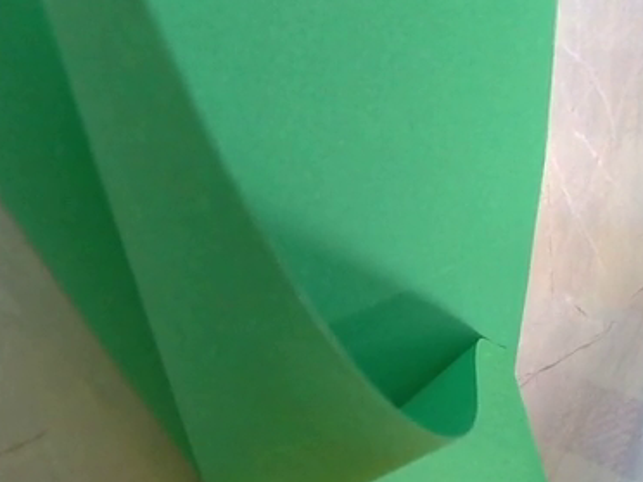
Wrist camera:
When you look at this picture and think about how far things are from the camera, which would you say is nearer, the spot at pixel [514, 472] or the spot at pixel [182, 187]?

The spot at pixel [182, 187]

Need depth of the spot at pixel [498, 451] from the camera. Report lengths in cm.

9.9 cm

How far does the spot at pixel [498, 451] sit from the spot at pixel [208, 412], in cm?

5.1 cm

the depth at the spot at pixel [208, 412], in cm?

6.8 cm

